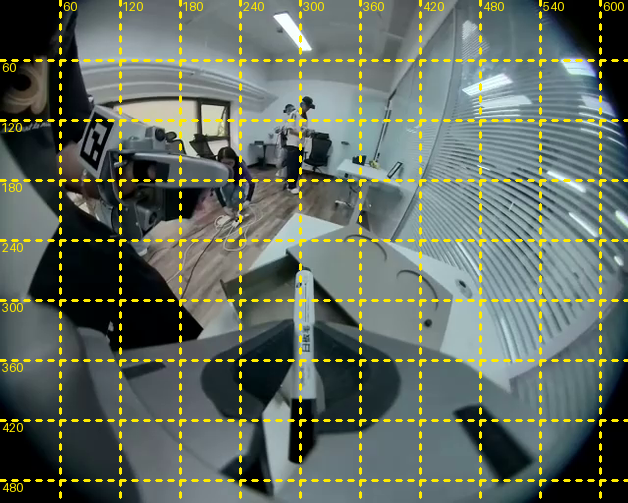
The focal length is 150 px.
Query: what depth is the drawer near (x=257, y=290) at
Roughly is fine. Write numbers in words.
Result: Twenty-one centimetres.
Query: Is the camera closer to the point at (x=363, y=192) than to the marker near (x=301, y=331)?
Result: Nope.
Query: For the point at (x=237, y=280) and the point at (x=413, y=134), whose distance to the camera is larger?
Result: The point at (x=413, y=134).
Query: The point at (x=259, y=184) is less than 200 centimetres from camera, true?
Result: Nope.
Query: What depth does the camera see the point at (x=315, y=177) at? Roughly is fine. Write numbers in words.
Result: Three hundred fifty-nine centimetres.
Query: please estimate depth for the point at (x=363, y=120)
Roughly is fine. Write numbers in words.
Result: Two hundred seventy-two centimetres.
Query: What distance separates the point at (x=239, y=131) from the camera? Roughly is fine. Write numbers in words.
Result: Two hundred sixty-five centimetres.
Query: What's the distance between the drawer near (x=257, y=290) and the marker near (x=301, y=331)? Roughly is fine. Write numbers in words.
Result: Twelve centimetres.
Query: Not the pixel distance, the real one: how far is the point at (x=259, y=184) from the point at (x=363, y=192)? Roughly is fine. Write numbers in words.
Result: Two hundred nine centimetres.
